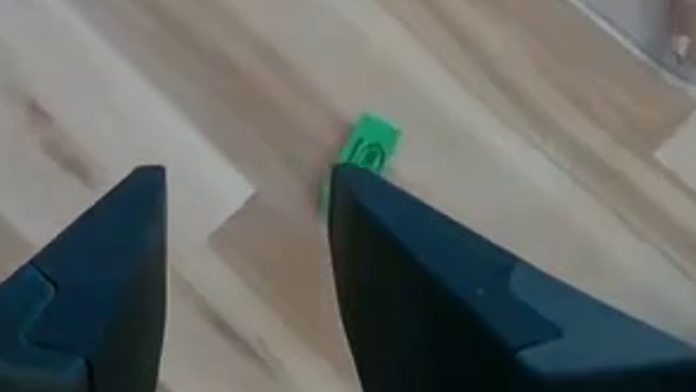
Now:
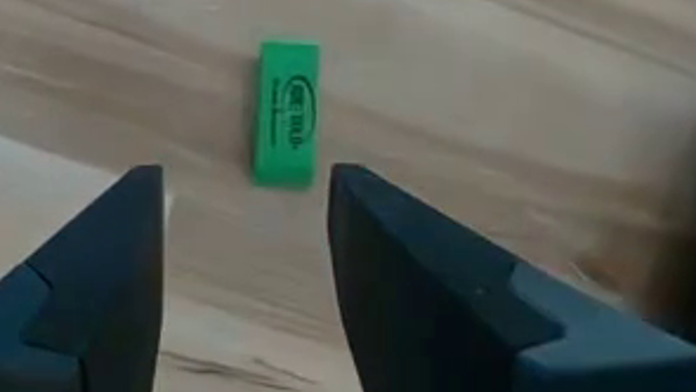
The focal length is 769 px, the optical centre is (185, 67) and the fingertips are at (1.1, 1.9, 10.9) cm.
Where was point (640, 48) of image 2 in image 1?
[671, 252]
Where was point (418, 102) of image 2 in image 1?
[462, 208]
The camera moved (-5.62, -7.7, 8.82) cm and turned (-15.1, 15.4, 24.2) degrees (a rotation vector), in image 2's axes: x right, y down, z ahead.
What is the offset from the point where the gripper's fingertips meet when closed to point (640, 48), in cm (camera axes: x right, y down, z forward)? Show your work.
Same point in image 1: (671, 252)
Lens distortion: small
Without the rotation = (671, 252) rotated by (15.1, -15.4, -24.2) degrees = (412, -108)
Shift in x = 412 - 640 = -228 px
Pixels from centre = 412 - 185 = 227 px
Depth = (focal length * move right - pixels from centre * move ahead) / shift = (769 * (-5.62) - 227 * 8.82) / (-228) = (-4321.78 - 2002.14) / (-228) = -6323.92 / (-228) = 27.7 cm
Right of the camera ~ 16.6 cm
Down from the camera ~ -0.7 cm
From the fingertips = (right, down, depth) - fingertips = (16.6, -0.7, 27.7) - (1.1, 1.9, 10.9) = (15.5, -2.6, 16.8) cm
Between the fingers? no
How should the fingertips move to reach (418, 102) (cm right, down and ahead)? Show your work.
Same point in image 1: (462, 208)
Lens distortion: small
Without the rotation = (462, 208) rotated by (15.1, -15.4, -24.2) degrees = (239, -71)
Shift in x = 239 - 418 = -179 px
Pixels from centre = 239 - 185 = 54 px
Depth = (focal length * move right - pixels from centre * move ahead) / shift = (769 * (-5.62) - 54 * 8.82) / (-179) = (-4321.78 - 476.28) / (-179) = -4798.06 / (-179) = 26.8 cm
Right of the camera = (x - centre x) * depth / focal length = (418 - 185) * 26.8 / 769 = 8.1 cm
Down from the camera = (y - centre y) * depth / focal length = (102 - 67) * 26.8 / 769 = 1.2 cm
From the fingertips = (right, down, depth) - fingertips = (8.1, 1.2, 26.8) - (1.1, 1.9, 10.9) = (7.0, -0.7, 15.9) cm
Between the fingers? no
